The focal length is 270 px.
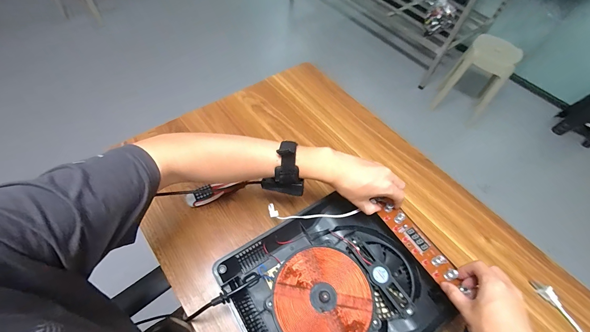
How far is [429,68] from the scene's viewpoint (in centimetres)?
189.2

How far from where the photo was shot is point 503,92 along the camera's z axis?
2.192 meters

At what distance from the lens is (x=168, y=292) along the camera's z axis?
625 millimetres

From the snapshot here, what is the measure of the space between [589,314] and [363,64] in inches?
81.93

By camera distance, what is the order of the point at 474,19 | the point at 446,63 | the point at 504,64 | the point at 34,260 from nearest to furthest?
the point at 34,260
the point at 504,64
the point at 446,63
the point at 474,19

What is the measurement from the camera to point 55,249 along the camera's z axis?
25.4 centimetres

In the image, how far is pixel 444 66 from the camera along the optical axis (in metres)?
1.819

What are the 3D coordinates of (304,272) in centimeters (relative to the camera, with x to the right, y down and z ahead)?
(1.6, 17.2, 43.3)

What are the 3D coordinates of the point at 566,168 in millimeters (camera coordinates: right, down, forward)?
(2014, 22, 1990)

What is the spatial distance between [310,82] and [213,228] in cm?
47.3

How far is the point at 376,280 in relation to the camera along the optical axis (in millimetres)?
440

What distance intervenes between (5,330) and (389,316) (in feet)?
1.501

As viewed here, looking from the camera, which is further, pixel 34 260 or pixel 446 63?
pixel 446 63

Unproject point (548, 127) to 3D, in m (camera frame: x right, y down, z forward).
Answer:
(1.973, -0.301, 2.087)

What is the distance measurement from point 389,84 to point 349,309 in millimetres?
2052

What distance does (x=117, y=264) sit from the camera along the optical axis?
0.518 metres

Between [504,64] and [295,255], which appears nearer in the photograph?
[295,255]

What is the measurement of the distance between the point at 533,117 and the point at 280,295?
2.646 meters

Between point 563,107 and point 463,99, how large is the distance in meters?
0.928

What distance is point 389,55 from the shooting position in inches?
82.39

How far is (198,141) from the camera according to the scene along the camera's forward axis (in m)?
0.363

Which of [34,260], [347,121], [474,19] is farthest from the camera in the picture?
[474,19]

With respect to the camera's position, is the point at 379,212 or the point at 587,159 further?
the point at 587,159
